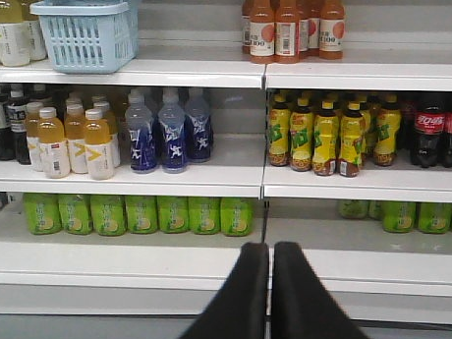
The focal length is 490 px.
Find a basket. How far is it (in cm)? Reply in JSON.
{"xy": [89, 28], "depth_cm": 108.9}
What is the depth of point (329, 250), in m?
1.303
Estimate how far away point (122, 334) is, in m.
1.246
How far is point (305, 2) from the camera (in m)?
1.110
